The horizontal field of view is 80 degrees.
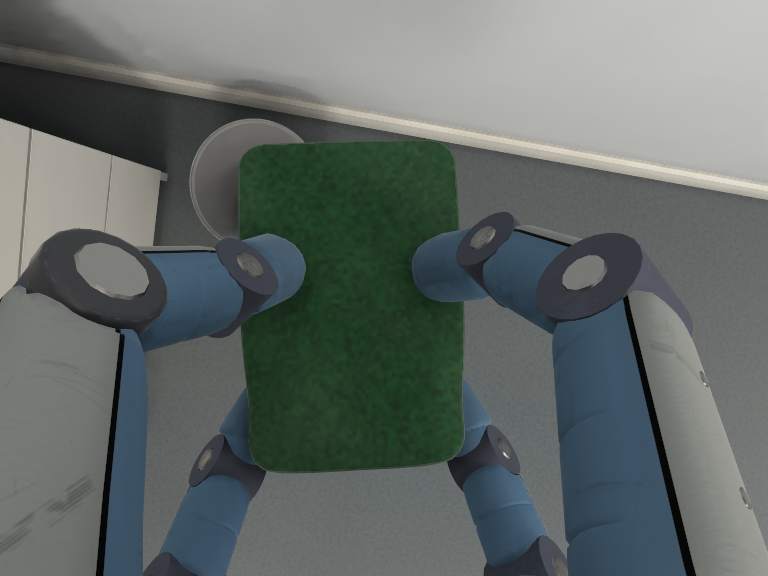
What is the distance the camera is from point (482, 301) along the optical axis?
1156 mm

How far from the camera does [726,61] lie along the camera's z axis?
0.539 metres

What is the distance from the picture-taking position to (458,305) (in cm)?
13.2

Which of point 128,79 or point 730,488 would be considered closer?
point 730,488

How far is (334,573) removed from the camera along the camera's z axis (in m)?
1.219

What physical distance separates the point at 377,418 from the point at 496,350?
3.587 ft

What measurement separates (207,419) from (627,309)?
4.065ft

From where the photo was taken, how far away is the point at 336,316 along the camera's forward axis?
0.129 meters

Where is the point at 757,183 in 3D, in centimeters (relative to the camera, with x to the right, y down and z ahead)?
(86.2, -24.1, 105.3)

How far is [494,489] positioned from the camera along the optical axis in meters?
0.127

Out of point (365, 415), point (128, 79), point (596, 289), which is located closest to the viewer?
point (596, 289)

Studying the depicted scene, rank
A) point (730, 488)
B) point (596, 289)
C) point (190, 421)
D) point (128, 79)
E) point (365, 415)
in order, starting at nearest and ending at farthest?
1. point (730, 488)
2. point (596, 289)
3. point (365, 415)
4. point (128, 79)
5. point (190, 421)

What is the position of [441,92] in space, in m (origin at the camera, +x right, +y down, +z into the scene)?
(0.101, -0.345, 0.805)

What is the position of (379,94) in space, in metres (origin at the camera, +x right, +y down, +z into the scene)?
(-0.009, -0.370, 0.873)

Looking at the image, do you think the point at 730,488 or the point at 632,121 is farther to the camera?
the point at 632,121

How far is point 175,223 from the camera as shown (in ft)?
3.603

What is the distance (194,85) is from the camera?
0.980 m

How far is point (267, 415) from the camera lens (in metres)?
0.127

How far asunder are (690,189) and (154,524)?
1613 millimetres

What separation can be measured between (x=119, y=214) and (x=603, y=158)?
3.357 ft

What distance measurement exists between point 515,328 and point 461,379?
1086mm

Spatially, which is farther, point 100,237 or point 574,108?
point 574,108

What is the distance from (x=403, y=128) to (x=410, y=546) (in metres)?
1.071
